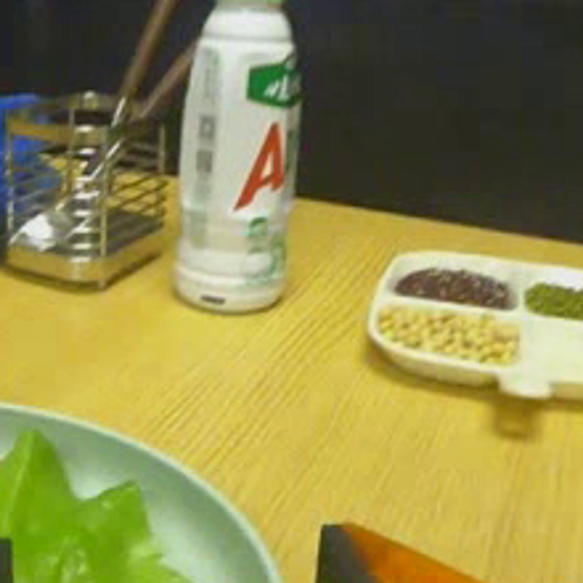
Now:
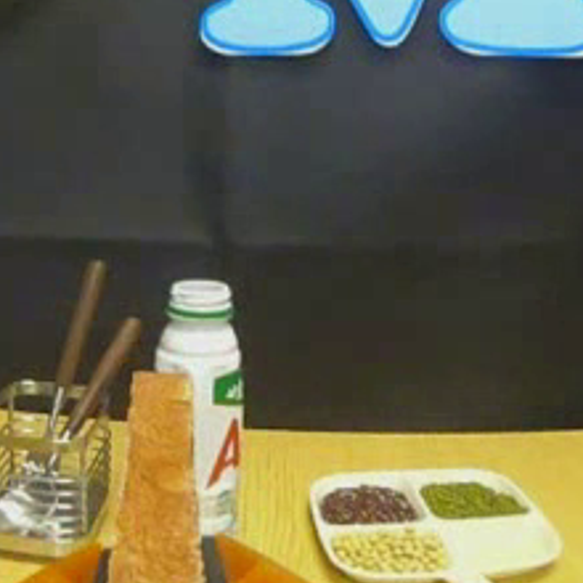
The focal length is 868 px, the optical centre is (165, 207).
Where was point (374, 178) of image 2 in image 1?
out of view
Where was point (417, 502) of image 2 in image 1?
[517, 295]
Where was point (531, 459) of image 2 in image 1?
out of view
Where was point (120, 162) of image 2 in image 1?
out of view
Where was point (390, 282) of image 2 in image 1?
[544, 52]
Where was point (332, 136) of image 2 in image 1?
out of view
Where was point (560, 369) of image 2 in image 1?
out of view
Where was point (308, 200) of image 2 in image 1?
out of view
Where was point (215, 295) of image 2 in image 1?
out of view
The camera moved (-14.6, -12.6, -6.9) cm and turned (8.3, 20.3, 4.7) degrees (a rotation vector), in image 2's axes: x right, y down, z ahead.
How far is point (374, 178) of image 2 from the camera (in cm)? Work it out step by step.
In image 1: out of view, so can't triangulate
Estimated depth ≈ 71.3 cm
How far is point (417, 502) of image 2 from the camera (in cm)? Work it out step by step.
In image 1: (517, 295)
Lens distortion: too large to triangulate
Estimated depth ≈ 57.2 cm
